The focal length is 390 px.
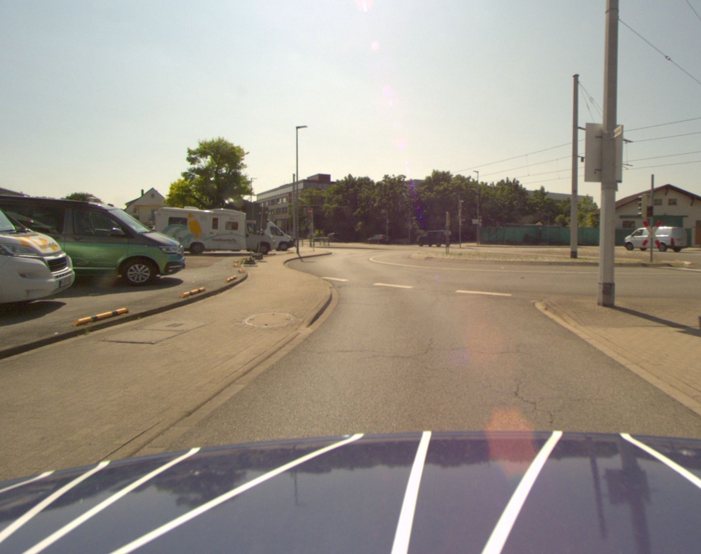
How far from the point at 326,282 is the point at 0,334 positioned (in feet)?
27.3

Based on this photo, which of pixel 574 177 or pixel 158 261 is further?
pixel 574 177

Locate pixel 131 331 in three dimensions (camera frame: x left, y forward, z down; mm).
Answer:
(3498, 7448, 861)

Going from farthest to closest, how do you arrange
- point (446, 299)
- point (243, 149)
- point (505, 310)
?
point (243, 149)
point (446, 299)
point (505, 310)

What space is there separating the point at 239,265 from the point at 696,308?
16.8 metres

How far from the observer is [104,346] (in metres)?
6.58

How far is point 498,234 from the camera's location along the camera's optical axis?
4399 centimetres

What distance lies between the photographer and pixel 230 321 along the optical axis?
7986 mm

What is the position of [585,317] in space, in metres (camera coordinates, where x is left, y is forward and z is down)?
(-4.71, 7.06, 0.84)

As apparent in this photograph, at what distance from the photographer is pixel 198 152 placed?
5159 cm

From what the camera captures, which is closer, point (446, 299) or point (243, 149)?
point (446, 299)

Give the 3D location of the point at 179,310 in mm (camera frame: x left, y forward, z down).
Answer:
(3292, 8751, 630)

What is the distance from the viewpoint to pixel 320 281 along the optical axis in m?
14.5

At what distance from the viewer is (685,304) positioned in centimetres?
826

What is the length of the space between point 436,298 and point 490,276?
4759 millimetres

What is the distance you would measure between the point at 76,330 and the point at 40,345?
2.74 feet

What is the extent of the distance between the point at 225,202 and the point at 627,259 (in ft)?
160

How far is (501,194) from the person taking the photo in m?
63.0

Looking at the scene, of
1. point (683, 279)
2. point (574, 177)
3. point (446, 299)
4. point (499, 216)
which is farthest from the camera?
point (499, 216)

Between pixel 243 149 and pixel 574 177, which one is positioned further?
pixel 243 149

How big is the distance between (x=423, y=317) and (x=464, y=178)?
57.1 meters

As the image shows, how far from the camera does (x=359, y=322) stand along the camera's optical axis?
25.9 ft

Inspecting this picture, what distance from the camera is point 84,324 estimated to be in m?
7.52
